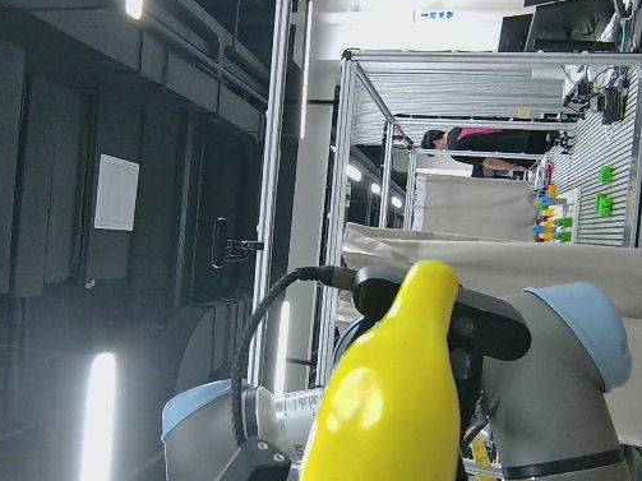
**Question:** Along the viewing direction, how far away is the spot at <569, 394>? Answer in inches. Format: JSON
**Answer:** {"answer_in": 15.1}

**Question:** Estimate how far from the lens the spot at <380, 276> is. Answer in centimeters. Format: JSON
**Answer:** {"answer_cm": 30.5}

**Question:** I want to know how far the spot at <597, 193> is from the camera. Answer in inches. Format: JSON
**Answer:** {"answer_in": 86.5}

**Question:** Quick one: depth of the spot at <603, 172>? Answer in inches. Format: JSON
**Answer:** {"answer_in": 84.1}

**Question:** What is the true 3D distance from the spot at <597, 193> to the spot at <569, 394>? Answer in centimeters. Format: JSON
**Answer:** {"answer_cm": 202.6}

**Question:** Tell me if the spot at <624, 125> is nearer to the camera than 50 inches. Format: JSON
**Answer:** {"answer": false}

